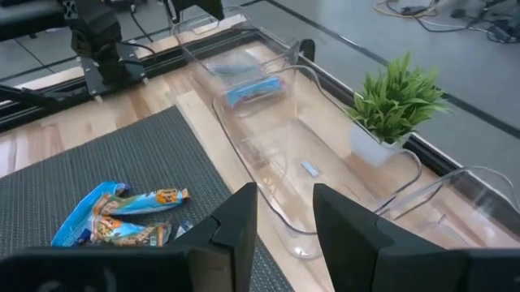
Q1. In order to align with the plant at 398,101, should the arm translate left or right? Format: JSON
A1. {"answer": "right"}

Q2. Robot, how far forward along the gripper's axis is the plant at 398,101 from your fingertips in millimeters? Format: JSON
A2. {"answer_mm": 232}

